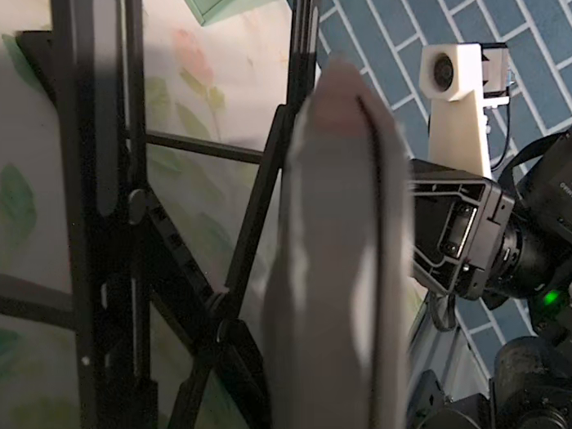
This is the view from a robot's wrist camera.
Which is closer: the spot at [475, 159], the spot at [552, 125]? The spot at [475, 159].
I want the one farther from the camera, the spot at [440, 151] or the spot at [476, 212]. The spot at [440, 151].
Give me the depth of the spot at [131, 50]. 11.2 centimeters.
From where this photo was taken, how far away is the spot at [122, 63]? 10.9 centimeters.
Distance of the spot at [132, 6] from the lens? 11.2 centimeters.
